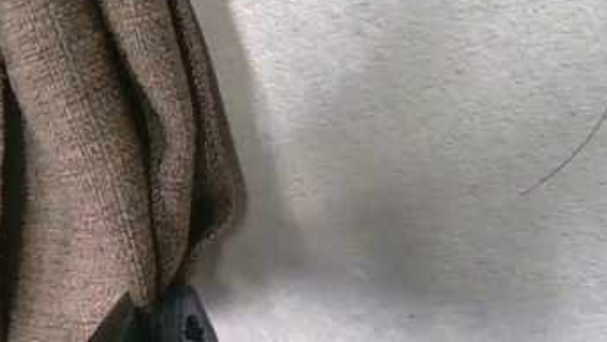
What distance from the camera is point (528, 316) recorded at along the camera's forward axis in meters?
0.135

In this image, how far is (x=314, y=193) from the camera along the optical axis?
141 mm

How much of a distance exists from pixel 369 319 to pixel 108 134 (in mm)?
61

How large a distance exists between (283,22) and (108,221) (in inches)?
1.88

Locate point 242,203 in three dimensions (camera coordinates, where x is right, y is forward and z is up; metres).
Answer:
(-0.012, 0.149, -0.006)

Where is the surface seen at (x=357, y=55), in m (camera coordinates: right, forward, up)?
(0.008, 0.127, 0.019)

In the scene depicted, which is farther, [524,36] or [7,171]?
[7,171]

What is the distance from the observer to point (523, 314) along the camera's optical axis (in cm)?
13.6

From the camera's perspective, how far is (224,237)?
6.05 inches

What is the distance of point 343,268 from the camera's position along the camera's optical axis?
0.146 metres

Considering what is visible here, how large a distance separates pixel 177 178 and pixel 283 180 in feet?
0.065

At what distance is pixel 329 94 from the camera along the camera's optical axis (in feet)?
0.433

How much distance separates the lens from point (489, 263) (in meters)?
0.134

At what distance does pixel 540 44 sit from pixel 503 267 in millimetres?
39

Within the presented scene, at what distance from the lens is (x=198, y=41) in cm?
13.6

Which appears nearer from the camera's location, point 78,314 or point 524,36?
point 524,36

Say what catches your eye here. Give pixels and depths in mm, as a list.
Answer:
- napkin (60, 66): 128 mm
